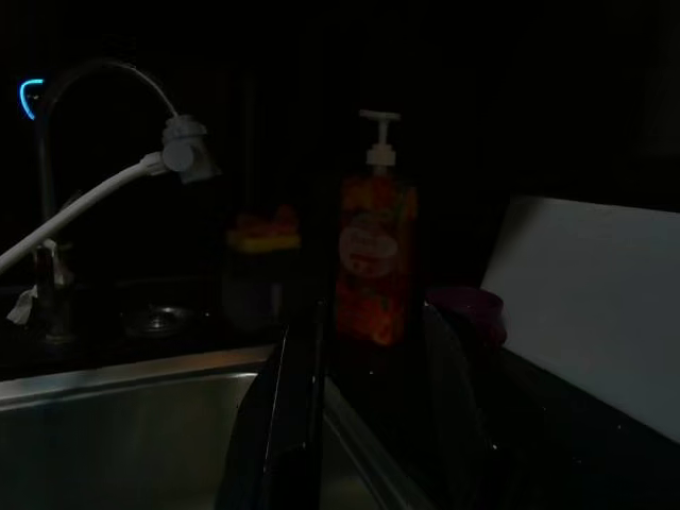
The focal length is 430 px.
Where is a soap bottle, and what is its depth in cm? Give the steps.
Position in the image: (378, 202)
Edges: (369, 339), (386, 113)
Size in pixels = √((386 - 369)² + (339 - 113)²) = 227 px
True size ≈ 26.4 cm
Depth = focal length × true size / size in pixels = 430 × 26.4 / 227 = 50.0 cm
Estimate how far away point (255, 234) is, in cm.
52.2
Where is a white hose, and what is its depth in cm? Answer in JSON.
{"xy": [150, 165], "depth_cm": 37.0}
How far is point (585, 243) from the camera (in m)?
0.486
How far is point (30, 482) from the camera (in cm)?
42.3
